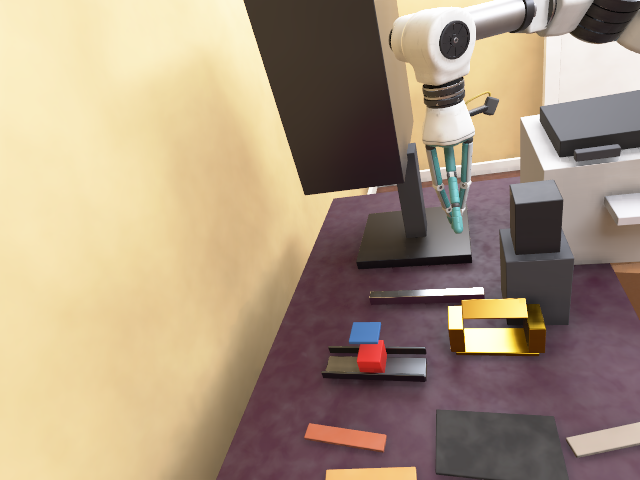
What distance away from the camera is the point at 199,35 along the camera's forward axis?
1.240m

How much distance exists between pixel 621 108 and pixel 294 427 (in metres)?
1.027

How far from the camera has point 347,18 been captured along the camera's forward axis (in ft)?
2.661

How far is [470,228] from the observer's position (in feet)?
4.078

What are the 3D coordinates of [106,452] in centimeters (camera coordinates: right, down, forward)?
(-42.8, 42.6, 82.0)

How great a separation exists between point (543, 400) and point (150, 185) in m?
0.957

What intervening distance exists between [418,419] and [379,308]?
1.064 feet

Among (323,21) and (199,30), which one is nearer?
(323,21)

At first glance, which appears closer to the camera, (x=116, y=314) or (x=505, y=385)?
(x=505, y=385)

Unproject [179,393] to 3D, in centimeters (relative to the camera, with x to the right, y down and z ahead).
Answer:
(-35.4, 38.7, 103.3)

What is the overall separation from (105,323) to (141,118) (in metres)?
0.485

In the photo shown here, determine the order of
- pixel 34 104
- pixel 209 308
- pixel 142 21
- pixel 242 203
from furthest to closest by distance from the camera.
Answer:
pixel 242 203 → pixel 209 308 → pixel 142 21 → pixel 34 104

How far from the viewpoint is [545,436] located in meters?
0.693

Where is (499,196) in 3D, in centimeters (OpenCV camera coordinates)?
(59.0, -14.3, 134.7)

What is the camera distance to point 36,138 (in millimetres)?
735

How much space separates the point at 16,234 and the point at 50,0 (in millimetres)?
458

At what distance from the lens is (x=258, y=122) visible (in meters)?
1.563

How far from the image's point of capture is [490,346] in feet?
2.838

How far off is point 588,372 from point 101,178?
3.418 feet

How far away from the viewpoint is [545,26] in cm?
67.3

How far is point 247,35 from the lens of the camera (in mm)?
1535

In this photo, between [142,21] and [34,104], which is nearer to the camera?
[34,104]

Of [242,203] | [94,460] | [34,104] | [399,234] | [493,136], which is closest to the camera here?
[34,104]
